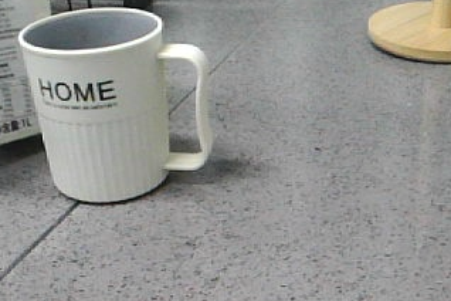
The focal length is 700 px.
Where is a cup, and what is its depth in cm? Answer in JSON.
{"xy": [94, 60], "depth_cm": 36.8}
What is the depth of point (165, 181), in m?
0.444
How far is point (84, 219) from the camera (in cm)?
41.4
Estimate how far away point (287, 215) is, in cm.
40.1
